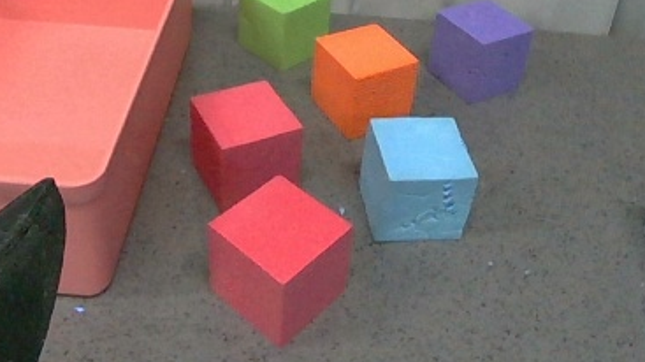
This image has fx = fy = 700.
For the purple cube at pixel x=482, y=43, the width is 8.0 centimeters.
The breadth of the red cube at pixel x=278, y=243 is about 7.8 centimeters.
